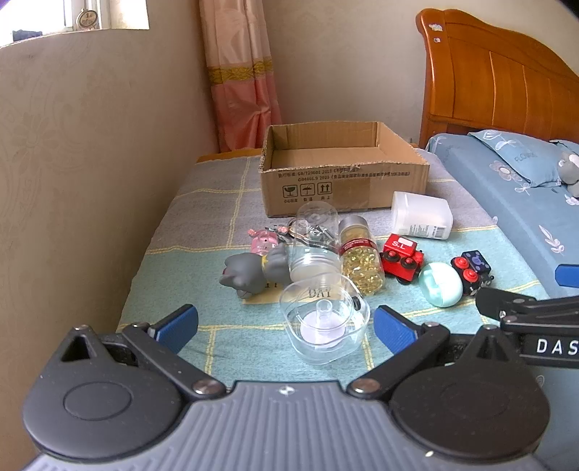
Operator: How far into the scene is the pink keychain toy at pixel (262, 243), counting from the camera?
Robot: approx. 322 mm
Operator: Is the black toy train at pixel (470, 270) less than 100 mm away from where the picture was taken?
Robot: no
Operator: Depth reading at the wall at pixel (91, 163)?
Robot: approx. 318 mm
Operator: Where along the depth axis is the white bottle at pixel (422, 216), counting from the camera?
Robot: approx. 328 mm
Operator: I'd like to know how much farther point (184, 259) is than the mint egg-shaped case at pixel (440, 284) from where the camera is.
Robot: approx. 93 mm
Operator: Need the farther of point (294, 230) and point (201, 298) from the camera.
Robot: point (294, 230)
